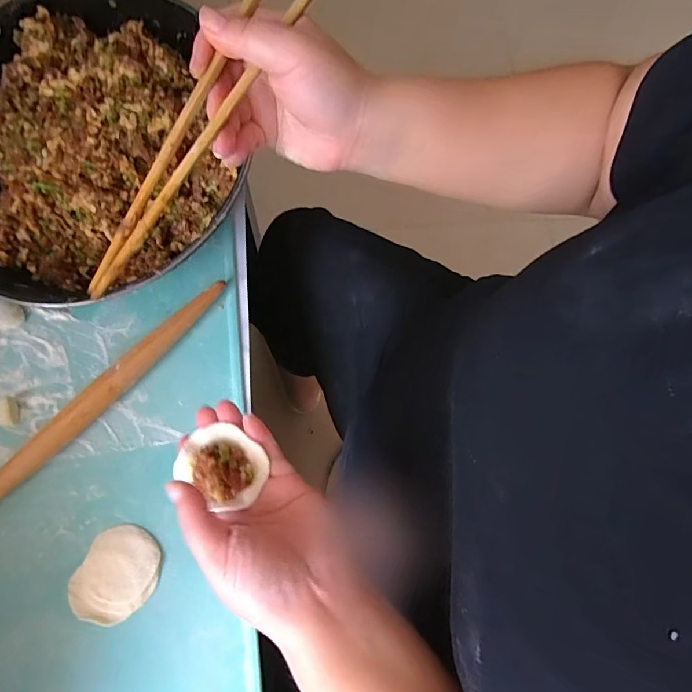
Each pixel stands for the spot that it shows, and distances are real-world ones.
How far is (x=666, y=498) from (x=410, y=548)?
5.78 inches

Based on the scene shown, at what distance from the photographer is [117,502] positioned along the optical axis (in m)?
0.366

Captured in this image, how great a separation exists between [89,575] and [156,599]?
6.1 centimetres

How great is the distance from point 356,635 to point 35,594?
1.023 feet

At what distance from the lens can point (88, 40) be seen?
1.379 feet

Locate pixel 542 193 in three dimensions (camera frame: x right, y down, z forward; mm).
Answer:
(143, -110, 341)

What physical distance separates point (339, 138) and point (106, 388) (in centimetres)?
28.7

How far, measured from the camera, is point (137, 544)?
351 millimetres

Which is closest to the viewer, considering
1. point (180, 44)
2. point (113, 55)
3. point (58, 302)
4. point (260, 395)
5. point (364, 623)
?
point (364, 623)

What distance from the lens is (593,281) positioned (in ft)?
0.652

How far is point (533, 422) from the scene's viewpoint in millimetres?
198

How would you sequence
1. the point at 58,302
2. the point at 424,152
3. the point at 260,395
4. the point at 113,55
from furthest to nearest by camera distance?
the point at 260,395 > the point at 113,55 > the point at 58,302 > the point at 424,152

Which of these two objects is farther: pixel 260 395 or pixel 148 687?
pixel 260 395

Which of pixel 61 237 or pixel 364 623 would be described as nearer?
pixel 364 623

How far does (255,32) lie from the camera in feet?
0.811

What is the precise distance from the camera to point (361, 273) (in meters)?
0.489

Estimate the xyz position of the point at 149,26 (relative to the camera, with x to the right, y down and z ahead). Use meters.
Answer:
(-0.194, -0.312, 0.435)

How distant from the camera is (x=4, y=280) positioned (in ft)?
1.220

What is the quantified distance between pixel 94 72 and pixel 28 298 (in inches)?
8.71

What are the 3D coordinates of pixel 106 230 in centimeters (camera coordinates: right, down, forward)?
(-22.7, -10.8, 40.2)

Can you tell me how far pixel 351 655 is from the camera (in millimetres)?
201

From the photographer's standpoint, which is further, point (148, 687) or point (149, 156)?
point (149, 156)

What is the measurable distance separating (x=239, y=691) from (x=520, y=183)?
45.0 centimetres
